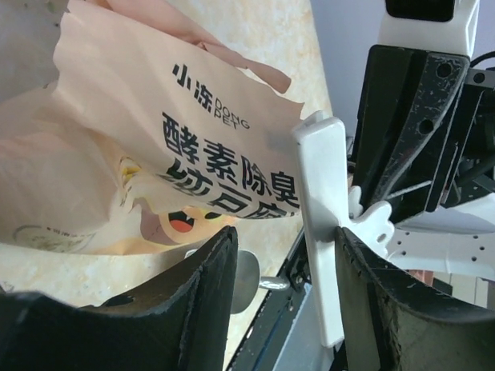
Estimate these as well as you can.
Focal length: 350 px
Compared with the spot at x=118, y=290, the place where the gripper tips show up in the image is higher.
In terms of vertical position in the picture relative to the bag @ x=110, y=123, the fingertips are further down.
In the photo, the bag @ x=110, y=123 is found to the left of the gripper.
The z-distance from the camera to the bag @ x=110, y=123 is 5.3 in.
